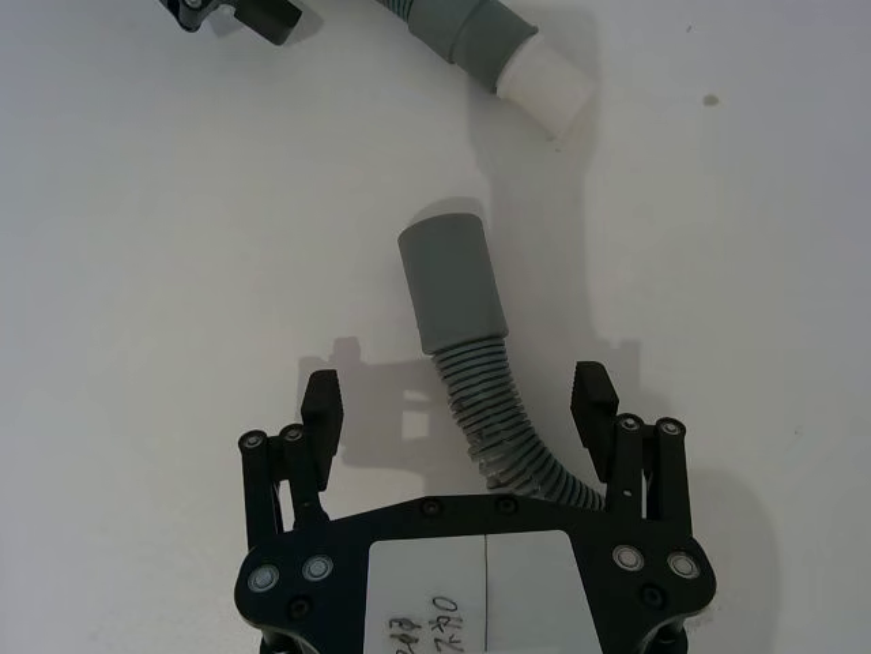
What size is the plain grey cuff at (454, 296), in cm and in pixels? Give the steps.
Physical size: about 3.7 cm
Edges: (435, 215), (465, 342)
Apparent size = sqrt((465 - 435)^2 + (342 - 215)^2) = 130 px
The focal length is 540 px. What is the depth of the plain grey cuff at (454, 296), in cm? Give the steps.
Depth = focal length * physical size / apparent size = 540 * 3.7 / 130 = 15.4 cm
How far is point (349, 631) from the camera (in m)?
0.091
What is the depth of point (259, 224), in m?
0.172
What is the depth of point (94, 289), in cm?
17.4
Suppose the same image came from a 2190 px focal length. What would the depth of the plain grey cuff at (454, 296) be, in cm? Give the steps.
Depth = focal length * physical size / apparent size = 2190 * 3.7 / 130 = 62.3 cm
